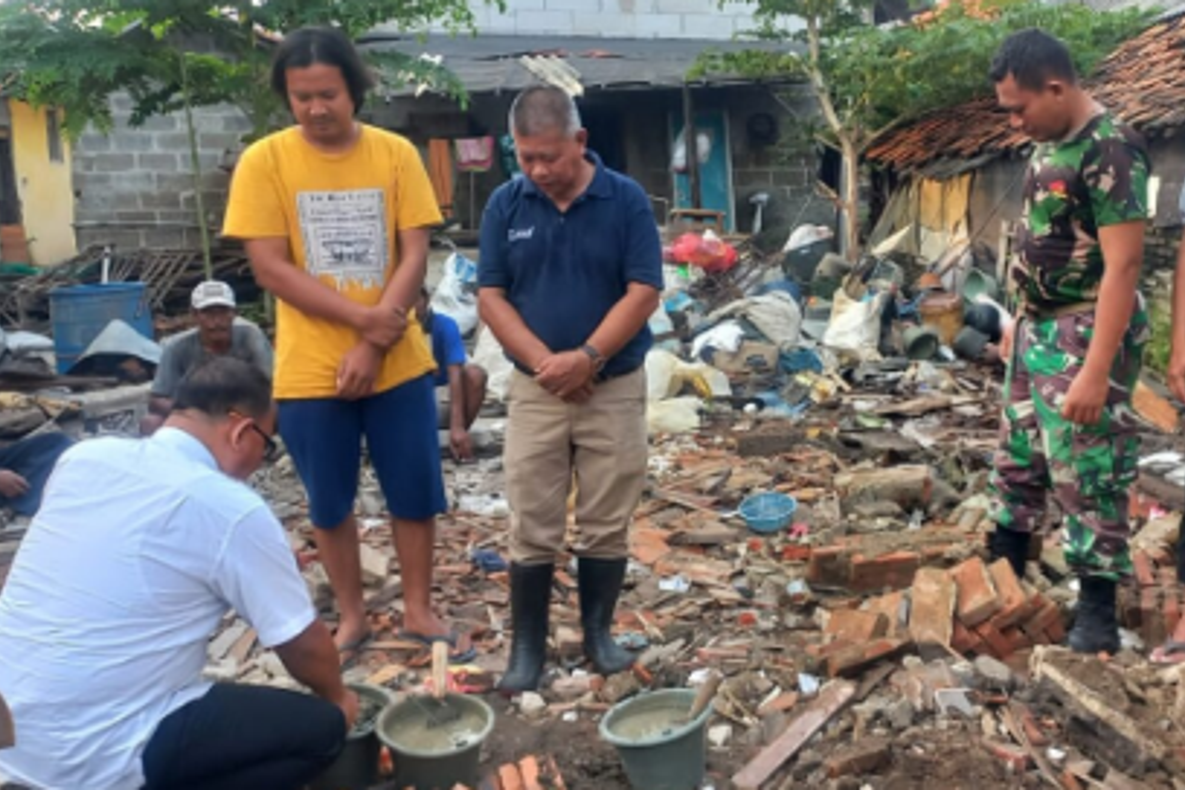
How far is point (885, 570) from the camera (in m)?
5.41
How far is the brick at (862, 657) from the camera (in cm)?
444.9
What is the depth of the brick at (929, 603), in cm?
467.0
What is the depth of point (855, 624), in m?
4.66
